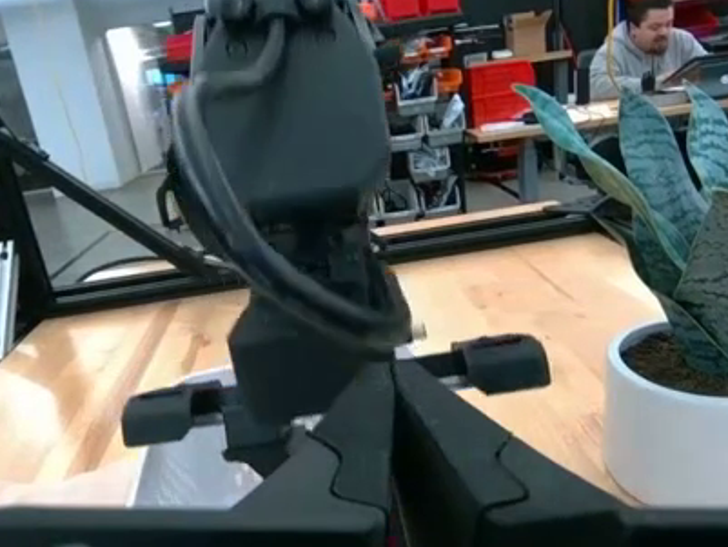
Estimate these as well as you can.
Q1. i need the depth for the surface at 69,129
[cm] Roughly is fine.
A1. 460 cm

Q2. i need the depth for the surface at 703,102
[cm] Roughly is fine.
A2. 31 cm

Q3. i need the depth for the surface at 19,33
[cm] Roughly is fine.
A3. 440 cm

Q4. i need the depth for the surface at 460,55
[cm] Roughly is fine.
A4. 227 cm

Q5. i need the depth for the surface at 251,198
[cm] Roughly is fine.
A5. 18 cm

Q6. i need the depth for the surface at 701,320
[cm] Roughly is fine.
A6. 29 cm

